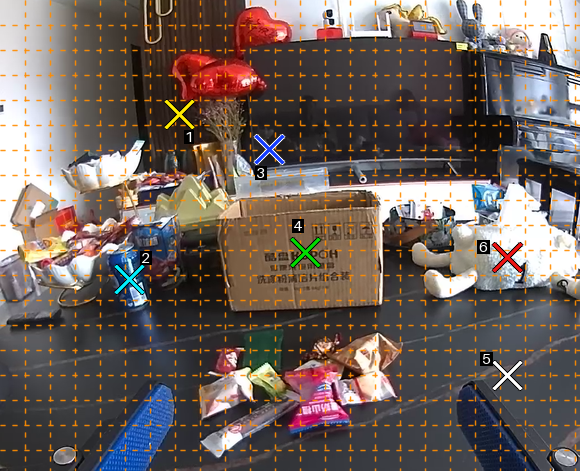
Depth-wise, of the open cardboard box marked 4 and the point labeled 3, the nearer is the open cardboard box marked 4.
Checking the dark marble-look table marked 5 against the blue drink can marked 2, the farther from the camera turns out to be the blue drink can.
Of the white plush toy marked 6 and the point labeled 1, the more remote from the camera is the point labeled 1.
